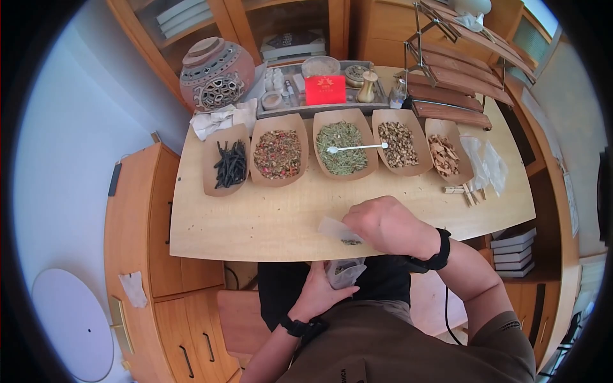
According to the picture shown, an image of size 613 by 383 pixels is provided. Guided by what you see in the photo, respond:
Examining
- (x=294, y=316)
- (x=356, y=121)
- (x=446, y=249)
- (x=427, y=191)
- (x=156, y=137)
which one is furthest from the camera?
(x=156, y=137)

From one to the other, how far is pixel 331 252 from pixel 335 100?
34.0cm

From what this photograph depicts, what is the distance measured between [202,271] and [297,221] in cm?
70.7

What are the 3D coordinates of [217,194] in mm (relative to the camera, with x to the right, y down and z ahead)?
(-206, -6, 386)

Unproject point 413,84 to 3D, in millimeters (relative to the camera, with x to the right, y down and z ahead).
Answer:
(275, -312, 429)

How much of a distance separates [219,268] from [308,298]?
822 mm

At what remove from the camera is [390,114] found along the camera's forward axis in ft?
1.363

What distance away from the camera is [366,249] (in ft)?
1.175

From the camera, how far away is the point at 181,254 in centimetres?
37.3

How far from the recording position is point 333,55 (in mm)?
617

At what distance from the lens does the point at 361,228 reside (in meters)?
0.275

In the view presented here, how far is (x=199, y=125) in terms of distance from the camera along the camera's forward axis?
1.374 feet

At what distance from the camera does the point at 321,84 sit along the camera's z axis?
15.86 inches

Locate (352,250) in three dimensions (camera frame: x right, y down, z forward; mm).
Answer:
(74, 101, 360)

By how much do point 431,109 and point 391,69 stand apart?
201 mm

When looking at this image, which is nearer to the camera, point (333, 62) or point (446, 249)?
point (446, 249)

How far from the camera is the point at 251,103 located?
42.5 cm

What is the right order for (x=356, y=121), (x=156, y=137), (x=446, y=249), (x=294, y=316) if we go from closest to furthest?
(x=446, y=249) < (x=294, y=316) < (x=356, y=121) < (x=156, y=137)

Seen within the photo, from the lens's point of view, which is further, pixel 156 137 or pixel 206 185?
pixel 156 137

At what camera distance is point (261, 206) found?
1.295 ft

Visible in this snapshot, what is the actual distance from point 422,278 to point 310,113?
2.083 ft

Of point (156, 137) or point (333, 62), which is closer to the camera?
point (333, 62)

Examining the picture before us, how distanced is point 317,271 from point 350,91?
44.2 cm
